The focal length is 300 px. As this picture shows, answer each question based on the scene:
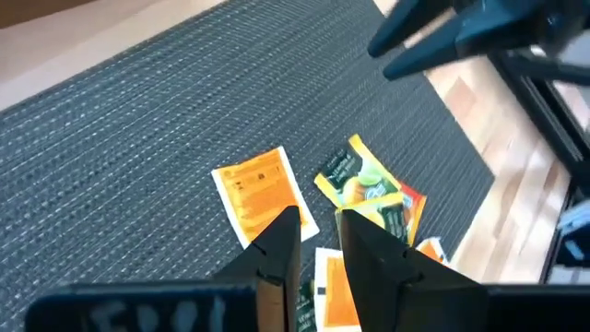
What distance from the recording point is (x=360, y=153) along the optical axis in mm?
300

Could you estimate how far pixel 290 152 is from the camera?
0.272 metres

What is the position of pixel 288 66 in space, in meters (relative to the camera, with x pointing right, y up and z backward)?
(-0.009, 0.098, -0.287)

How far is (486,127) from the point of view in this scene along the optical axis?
0.409 metres

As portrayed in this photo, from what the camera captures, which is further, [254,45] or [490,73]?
[490,73]

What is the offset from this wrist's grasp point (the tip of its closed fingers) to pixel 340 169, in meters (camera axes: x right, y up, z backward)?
(0.031, 0.019, -0.179)

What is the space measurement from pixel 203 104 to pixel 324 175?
12.3 centimetres

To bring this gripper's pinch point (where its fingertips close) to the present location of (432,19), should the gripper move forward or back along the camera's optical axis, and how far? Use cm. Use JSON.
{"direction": "forward", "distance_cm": 5.1}

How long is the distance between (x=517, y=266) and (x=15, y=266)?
20.03 inches

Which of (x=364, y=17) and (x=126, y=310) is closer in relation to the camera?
(x=126, y=310)

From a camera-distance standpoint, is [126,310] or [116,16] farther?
[116,16]

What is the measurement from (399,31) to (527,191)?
0.402 meters

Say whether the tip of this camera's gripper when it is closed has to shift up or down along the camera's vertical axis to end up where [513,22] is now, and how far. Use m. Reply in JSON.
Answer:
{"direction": "up", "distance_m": 0.082}

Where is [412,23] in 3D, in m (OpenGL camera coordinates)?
(0.061, 0.077, -0.157)

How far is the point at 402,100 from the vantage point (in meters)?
0.346

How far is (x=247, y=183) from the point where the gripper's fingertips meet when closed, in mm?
146

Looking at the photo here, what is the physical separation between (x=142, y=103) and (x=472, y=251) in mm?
381

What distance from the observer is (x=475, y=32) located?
132mm

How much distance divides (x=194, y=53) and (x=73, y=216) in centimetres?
15.2

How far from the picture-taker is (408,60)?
0.494 feet

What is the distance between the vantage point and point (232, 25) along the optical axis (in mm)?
270

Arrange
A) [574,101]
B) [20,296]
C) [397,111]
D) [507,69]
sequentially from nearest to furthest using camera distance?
1. [20,296]
2. [397,111]
3. [507,69]
4. [574,101]

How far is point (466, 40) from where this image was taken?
5.34 inches

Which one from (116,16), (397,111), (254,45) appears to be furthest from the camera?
(397,111)

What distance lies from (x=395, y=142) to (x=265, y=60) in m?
0.163

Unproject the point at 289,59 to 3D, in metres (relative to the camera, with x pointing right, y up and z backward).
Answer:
(-0.008, 0.106, -0.289)

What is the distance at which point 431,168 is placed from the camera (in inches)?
13.67
